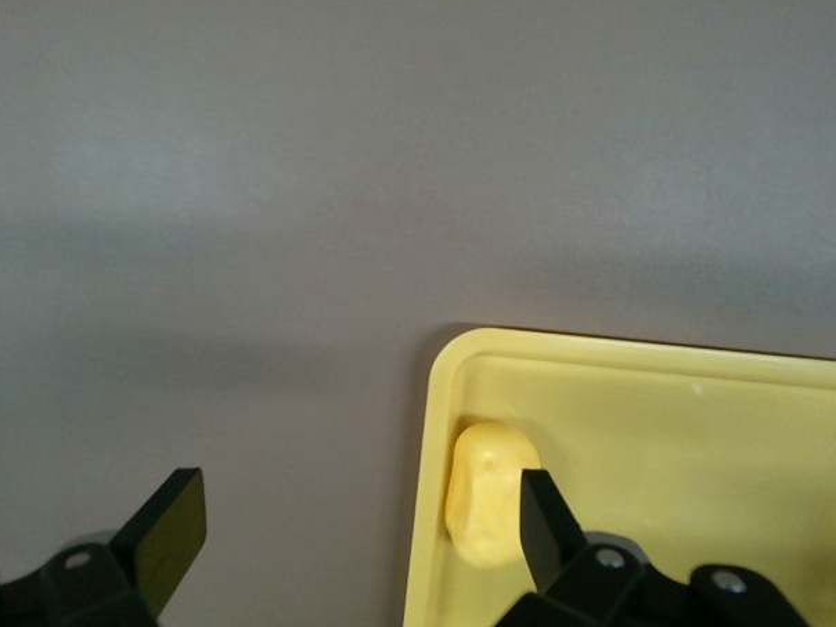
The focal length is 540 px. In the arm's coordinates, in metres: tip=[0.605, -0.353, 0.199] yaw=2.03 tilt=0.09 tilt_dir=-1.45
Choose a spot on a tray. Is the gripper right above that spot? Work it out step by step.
Tray: at (695, 453)
Going straight down, the gripper lands at: (406, 381)
Offset right in the image ≈ 0.183 m
Offset up in the image ≈ -0.049 m
Image right, in the arm's axes = (cos(yaw), sin(yaw)) = (cos(2.03), sin(2.03)) = (-0.443, 0.896)
Image up, in the arm's axes = (-sin(yaw), cos(yaw)) = (-0.896, -0.443)
Move = offset right × image right + offset up × image up = 0.183 × (-0.443, 0.896) + (-0.049) × (-0.896, -0.443) = (-0.037, 0.186) m
New position = tip + move = (0.605, -0.353) + (-0.037, 0.186) = (0.568, -0.167) m
Length of the move = √((-0.037)² + 0.186²) = 0.190 m
Lined up (within 0.02 m)? 0.190 ≥ 0.02, so no
